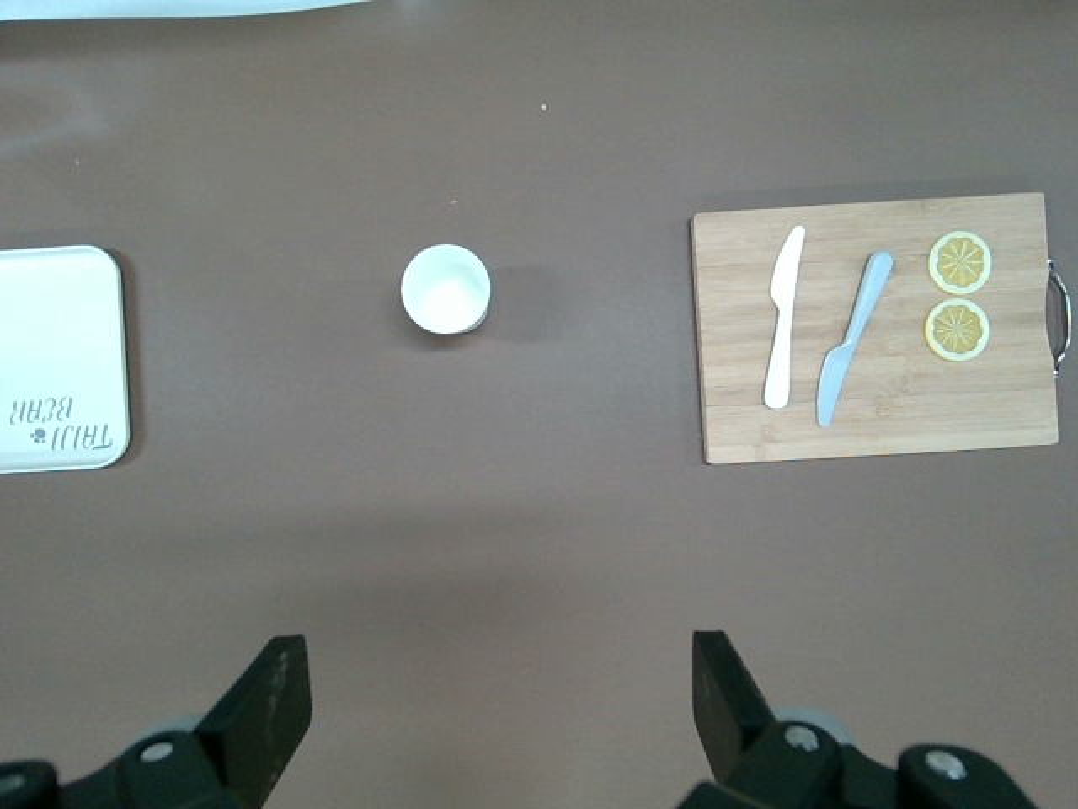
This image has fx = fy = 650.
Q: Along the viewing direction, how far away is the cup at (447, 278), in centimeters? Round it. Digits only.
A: 58
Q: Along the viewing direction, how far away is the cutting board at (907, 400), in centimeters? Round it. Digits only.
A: 61
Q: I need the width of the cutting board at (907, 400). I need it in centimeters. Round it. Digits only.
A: 33
